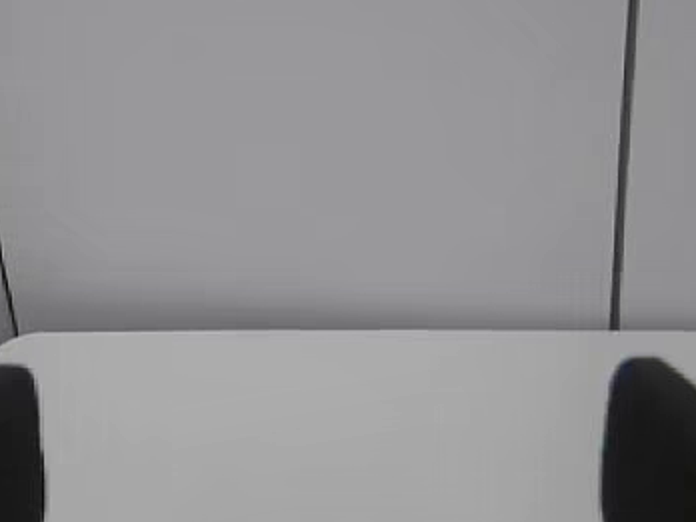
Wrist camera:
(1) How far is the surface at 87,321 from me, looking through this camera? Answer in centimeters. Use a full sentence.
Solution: The camera is separated from the surface at 87,321 by 64.8 centimeters.
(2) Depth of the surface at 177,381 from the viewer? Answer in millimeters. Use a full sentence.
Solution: In camera coordinates, the surface at 177,381 has a depth of 582 millimeters.
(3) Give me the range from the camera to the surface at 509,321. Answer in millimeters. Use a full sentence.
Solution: The camera sees the surface at 509,321 at a depth of 627 millimeters.
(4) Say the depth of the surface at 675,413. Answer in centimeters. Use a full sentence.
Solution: Along the camera's viewing axis, the surface at 675,413 is 10.4 centimeters out.
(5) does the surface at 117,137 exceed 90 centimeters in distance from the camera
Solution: no
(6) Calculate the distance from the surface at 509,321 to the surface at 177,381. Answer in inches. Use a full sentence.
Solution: The surface at 509,321 and the surface at 177,381 are 8.2 inches apart.
